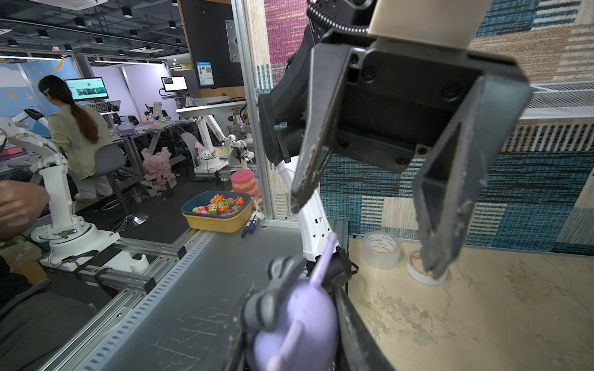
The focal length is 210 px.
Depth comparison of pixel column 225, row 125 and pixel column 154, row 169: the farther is pixel column 154, row 169.
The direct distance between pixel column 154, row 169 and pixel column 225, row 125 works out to 209.7 cm.
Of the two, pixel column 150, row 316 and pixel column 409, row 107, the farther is pixel column 150, row 316.
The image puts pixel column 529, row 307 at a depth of 43.7 cm.
